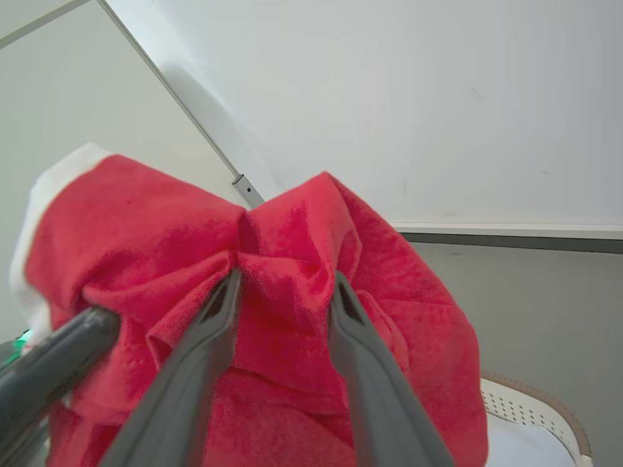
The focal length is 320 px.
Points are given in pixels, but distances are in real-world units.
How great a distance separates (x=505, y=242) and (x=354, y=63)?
0.529m

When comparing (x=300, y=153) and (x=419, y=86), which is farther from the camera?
(x=300, y=153)

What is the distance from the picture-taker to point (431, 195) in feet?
2.680

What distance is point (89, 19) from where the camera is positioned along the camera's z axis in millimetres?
586

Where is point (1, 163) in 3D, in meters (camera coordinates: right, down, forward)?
(-0.524, -0.121, 0.489)

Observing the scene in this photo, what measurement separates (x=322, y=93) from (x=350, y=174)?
245 mm

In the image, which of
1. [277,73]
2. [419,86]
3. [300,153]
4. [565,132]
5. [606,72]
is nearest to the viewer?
[606,72]

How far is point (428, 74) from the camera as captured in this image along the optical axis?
0.605 m

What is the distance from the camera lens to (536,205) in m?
0.664

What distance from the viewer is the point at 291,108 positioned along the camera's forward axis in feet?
2.912

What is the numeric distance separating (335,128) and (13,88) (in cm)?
66.5

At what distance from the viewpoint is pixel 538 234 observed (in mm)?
692

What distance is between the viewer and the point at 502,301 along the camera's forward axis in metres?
0.686

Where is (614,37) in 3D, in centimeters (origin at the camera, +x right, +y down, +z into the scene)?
(38.5, -24.9, 42.0)

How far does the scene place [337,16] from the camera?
62.3 centimetres

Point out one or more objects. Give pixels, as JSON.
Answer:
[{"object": "basket", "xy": [527, 416]}]

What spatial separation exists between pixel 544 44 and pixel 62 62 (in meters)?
0.791

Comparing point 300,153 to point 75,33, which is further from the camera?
point 300,153
